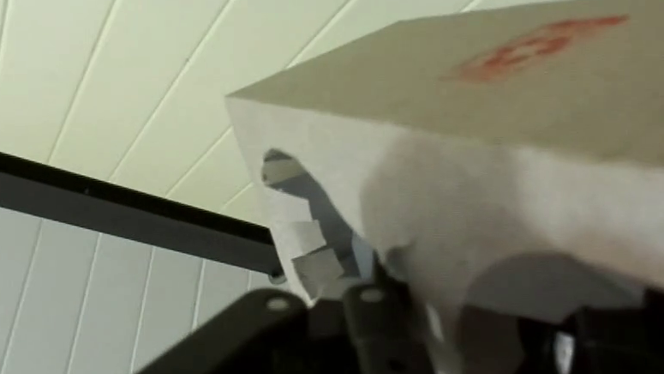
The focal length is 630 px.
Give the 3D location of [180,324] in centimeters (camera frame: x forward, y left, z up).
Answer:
(91.0, 22.5, -20.4)

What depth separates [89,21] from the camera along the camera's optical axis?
0.560m

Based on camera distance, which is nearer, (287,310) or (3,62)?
(287,310)

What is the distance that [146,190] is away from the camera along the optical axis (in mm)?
872

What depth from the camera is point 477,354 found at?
141mm

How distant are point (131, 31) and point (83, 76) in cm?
10.6

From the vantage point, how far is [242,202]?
888 mm

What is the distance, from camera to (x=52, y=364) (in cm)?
80.0

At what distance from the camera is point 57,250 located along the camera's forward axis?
33.57 inches

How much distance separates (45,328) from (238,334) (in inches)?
31.62

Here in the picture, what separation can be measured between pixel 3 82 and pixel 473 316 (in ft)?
2.166

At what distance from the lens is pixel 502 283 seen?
0.415 feet

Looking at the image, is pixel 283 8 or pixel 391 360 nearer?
pixel 391 360

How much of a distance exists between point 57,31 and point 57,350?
448 mm

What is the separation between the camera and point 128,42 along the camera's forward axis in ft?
1.913

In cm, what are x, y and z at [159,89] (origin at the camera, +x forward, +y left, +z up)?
(65.0, 18.1, 10.2)
